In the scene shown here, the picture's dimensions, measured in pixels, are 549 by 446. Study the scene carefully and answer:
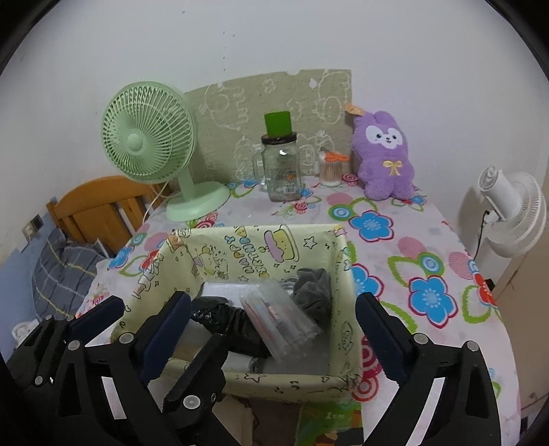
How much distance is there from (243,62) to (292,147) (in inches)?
10.33

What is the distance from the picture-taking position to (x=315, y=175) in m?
0.536

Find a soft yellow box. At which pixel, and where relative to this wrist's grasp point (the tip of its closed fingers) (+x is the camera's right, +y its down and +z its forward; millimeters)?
(261, 247), offset (-13, -23, 96)

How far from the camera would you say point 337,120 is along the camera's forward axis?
44.7 centimetres

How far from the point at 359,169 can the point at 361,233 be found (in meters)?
0.171

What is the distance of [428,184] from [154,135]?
0.707 meters

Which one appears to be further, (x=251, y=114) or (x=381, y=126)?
(x=251, y=114)

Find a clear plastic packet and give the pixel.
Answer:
(281, 323)

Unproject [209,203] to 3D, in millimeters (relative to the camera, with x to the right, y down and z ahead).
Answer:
(-145, -71, 463)

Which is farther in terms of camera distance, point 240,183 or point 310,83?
point 240,183

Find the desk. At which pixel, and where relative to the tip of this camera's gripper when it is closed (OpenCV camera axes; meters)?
[412,247], offset (0.221, -0.017, 0.155)

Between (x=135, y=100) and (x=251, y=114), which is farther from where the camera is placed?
(x=251, y=114)

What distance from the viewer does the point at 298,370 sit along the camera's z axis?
0.576ft

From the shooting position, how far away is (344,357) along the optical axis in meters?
0.117

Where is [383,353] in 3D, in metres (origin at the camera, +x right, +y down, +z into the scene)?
(0.048, 0.052, 0.073)

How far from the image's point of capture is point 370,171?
15.45 inches

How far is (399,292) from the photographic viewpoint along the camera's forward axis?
0.753 feet

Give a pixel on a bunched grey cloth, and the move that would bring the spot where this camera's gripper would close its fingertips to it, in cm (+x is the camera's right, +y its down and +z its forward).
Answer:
[314, 292], offset (3.7, 1.6, 5.7)

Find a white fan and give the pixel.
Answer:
(511, 213)

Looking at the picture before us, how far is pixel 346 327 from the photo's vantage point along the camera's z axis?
0.408 feet

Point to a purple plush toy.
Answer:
(384, 158)

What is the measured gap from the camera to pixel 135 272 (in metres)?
0.331

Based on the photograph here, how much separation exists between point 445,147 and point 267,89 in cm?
52.2
